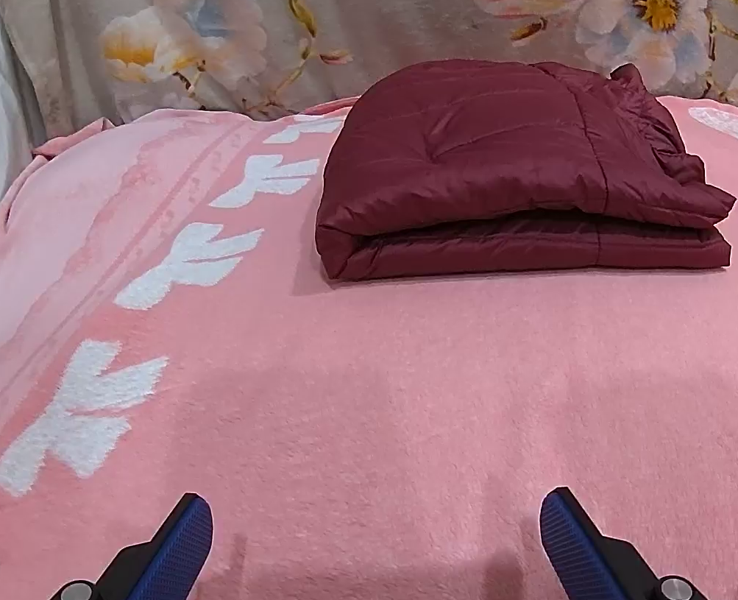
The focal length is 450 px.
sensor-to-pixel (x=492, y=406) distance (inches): 6.7
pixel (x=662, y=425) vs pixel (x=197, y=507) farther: pixel (x=662, y=425)
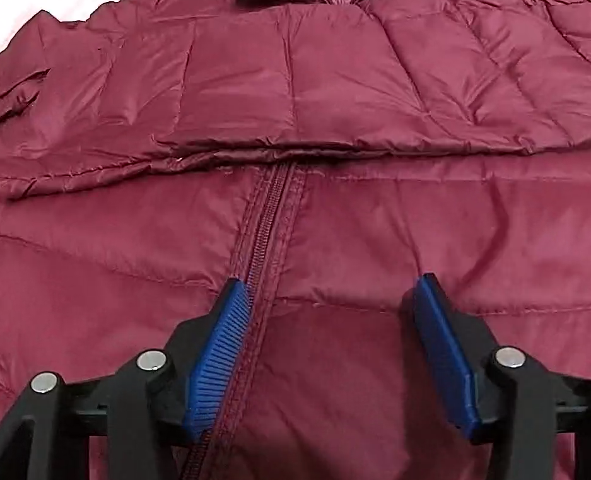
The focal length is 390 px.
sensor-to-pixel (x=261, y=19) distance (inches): 9.7
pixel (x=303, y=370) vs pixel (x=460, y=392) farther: pixel (x=303, y=370)
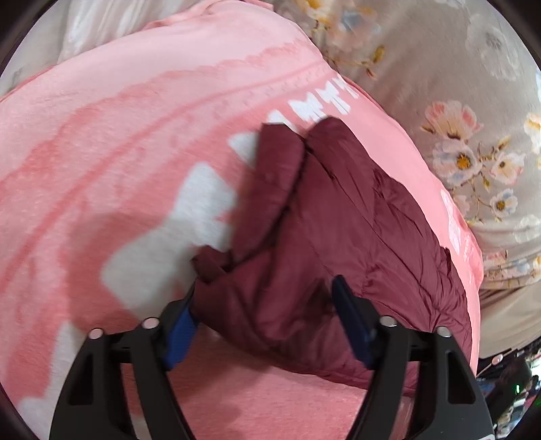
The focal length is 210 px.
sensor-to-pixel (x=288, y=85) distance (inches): 12.5
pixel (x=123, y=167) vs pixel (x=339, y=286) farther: pixel (x=123, y=167)
